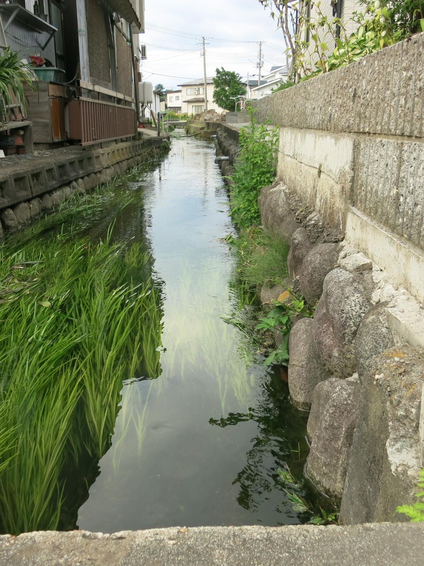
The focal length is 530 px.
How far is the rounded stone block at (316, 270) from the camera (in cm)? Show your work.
Endpoints: (337, 242), (307, 302)
True size ≈ 37.6 cm
Apparent size = √((337 - 307)² + (302 - 242)²) = 67 px
Depth = focal length · true size / apparent size = 530 · 37.6 / 67 = 297.4 cm
